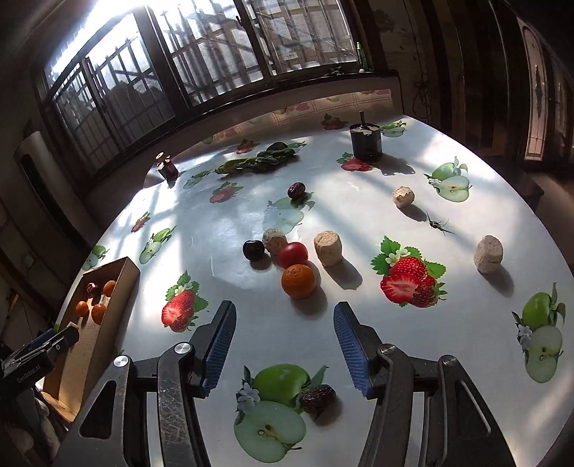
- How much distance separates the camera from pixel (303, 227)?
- roughly 29 centimeters
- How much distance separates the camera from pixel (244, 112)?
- roughly 112 centimeters
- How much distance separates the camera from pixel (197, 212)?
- roughly 41 centimeters
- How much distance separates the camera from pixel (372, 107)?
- roughly 51 centimeters
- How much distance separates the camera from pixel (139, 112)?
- roughly 122 centimeters
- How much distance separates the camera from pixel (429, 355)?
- roughly 13 centimeters
